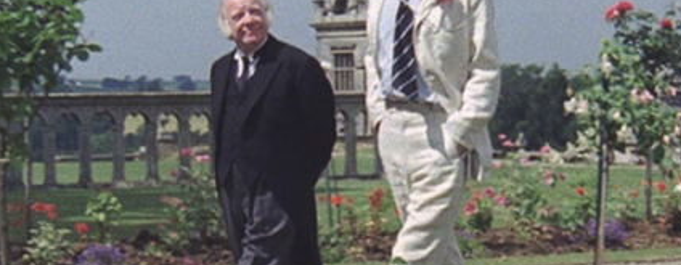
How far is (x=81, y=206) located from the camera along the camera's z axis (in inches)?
716

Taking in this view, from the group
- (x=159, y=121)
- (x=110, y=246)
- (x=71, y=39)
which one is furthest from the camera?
(x=159, y=121)

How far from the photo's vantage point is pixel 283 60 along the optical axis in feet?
20.2

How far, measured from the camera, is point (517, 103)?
41467 millimetres

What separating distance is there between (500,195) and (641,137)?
667 cm

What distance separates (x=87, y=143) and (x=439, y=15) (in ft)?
51.6

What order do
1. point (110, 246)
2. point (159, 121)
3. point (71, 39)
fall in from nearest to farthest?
point (71, 39) < point (110, 246) < point (159, 121)

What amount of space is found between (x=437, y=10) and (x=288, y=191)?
105cm

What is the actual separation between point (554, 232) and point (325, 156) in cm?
730

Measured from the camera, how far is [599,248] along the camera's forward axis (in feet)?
18.6

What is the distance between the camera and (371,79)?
233 inches

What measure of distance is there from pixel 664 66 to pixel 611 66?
40 centimetres

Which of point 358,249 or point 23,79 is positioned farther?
point 358,249

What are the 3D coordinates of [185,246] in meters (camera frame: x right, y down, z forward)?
(-1.27, 0.94, 12.16)

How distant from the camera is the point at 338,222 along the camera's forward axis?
1267 cm

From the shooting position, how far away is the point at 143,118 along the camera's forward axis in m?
20.6

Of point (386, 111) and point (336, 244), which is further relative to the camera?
point (336, 244)

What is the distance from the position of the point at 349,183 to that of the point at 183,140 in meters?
3.32

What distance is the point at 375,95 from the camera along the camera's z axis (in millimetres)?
5839

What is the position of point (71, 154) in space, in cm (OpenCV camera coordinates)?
(-443, 37, 2464)

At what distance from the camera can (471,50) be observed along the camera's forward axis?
18.4 ft

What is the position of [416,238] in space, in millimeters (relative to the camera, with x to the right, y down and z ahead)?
(291, 405, 5612)
